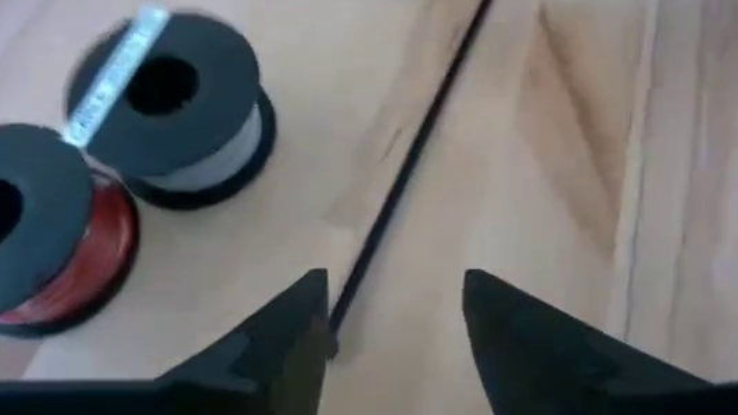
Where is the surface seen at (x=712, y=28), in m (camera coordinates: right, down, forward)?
(0.156, -0.081, 0.206)

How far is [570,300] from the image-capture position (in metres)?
0.163

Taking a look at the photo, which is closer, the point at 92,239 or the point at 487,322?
the point at 487,322

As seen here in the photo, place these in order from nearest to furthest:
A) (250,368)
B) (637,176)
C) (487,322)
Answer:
(250,368)
(487,322)
(637,176)

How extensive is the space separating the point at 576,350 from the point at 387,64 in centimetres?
16.0

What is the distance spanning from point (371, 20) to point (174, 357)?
165 millimetres

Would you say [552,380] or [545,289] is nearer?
[552,380]

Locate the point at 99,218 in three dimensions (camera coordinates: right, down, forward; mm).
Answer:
(-93, 4, 151)

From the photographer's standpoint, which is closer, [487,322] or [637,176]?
[487,322]

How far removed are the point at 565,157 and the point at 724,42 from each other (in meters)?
0.098

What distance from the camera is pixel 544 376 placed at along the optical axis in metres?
0.070

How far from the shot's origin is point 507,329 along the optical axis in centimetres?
8.2

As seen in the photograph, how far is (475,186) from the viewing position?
0.587 feet

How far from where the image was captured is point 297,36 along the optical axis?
0.677 ft

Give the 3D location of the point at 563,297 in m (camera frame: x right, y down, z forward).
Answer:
(0.070, 0.033, 0.163)

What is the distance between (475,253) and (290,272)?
0.069m

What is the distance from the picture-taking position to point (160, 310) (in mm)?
162

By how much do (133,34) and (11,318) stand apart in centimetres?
10.8

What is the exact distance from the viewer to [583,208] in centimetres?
17.5

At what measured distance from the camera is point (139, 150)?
0.147 metres

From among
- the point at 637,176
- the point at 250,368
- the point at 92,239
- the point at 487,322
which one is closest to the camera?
the point at 250,368

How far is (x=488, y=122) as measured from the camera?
189 millimetres

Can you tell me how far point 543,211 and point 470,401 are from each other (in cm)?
7.6
